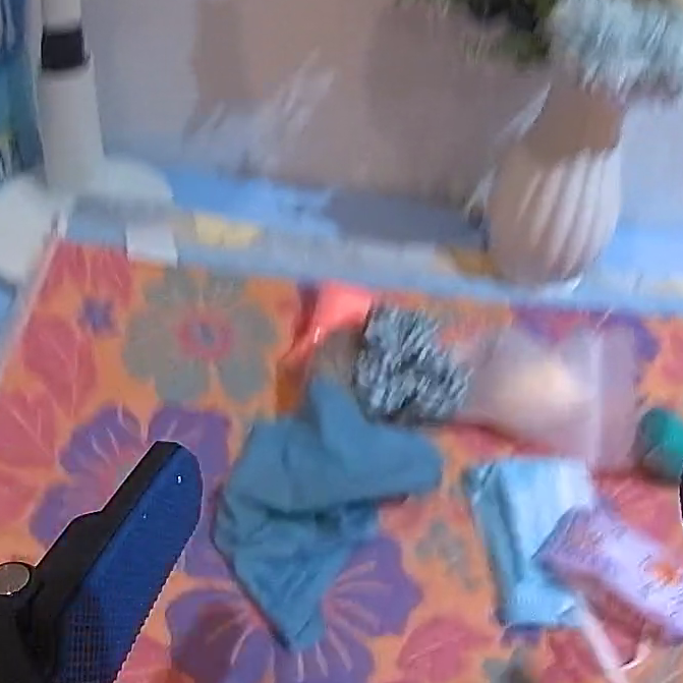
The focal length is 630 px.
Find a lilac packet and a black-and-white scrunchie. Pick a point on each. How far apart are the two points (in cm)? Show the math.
Lilac packet: pixel (636, 577), depth ≈ 25.4 cm
Black-and-white scrunchie: pixel (407, 374), depth ≈ 30.4 cm
Gap across the image ≈ 14.0 cm
Depth gap = 30.4 − 25.4 = 5.0 cm
Total distance = √(gap across the image² + depth gap²) = √(14.0² + 5.0²) = 14.9 cm
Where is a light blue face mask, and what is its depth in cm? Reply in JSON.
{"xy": [524, 531], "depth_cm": 27.6}
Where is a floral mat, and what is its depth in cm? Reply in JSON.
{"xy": [117, 409], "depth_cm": 29.5}
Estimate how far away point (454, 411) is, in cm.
31.3
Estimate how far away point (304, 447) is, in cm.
29.2
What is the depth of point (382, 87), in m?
0.460
